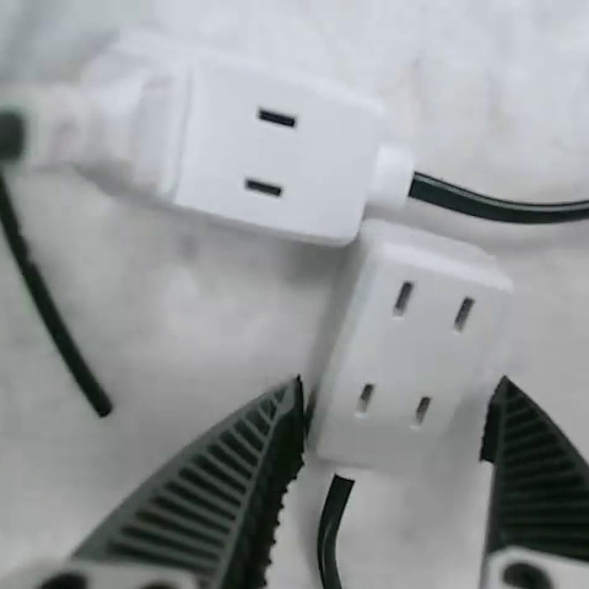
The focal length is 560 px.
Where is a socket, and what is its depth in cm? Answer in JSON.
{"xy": [415, 330], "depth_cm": 9.5}
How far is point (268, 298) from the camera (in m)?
0.116
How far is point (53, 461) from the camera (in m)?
0.134
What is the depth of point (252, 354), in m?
0.121
